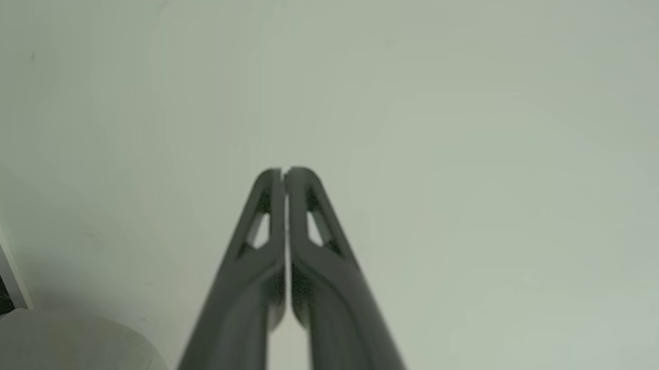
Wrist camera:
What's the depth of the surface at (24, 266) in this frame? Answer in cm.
approximately 74.9 cm
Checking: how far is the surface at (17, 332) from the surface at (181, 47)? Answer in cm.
approximately 45.2 cm
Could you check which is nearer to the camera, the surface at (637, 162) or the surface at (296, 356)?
the surface at (637, 162)
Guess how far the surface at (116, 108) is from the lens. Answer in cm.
approximately 58.7 cm
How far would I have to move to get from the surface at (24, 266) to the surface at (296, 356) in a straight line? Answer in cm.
approximately 48.0 cm
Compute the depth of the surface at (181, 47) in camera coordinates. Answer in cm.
approximately 54.5 cm
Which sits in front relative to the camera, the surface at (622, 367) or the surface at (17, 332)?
the surface at (17, 332)
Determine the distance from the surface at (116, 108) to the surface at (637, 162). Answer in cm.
approximately 68.6 cm
